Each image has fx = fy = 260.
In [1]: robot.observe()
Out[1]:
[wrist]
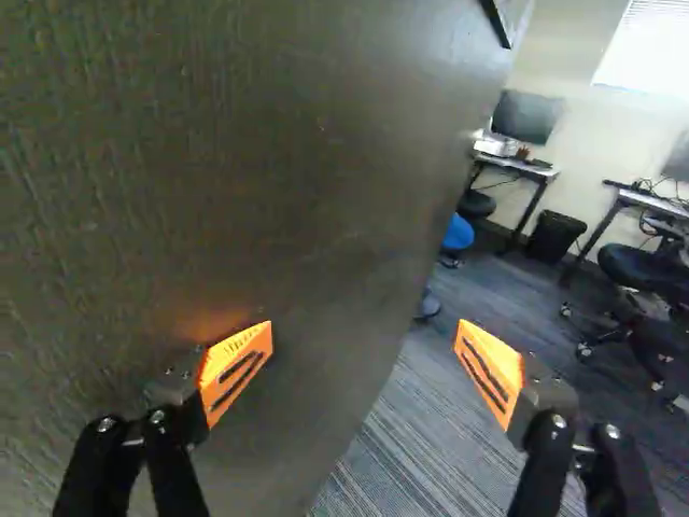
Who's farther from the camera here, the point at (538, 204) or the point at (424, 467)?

The point at (538, 204).

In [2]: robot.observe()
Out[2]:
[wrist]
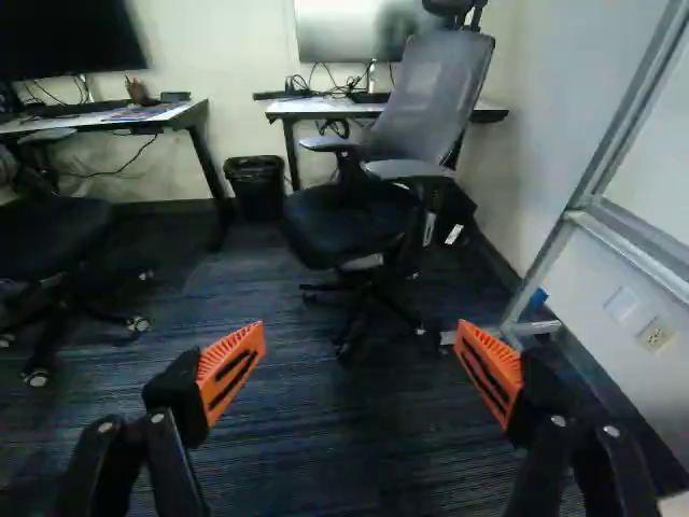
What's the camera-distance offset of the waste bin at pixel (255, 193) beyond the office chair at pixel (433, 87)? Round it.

About 1.0 m.

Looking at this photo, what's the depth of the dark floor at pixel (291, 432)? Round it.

About 0.9 m.

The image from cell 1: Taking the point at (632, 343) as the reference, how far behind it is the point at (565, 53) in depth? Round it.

About 0.5 m.

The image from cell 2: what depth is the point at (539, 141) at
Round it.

About 1.2 m.

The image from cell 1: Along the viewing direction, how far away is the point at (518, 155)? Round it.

About 2.5 m.

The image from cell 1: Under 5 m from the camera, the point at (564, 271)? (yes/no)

Yes.

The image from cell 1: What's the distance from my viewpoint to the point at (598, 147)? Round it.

About 2.1 m.

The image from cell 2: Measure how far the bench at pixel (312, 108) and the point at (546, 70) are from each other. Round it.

About 1.1 m.

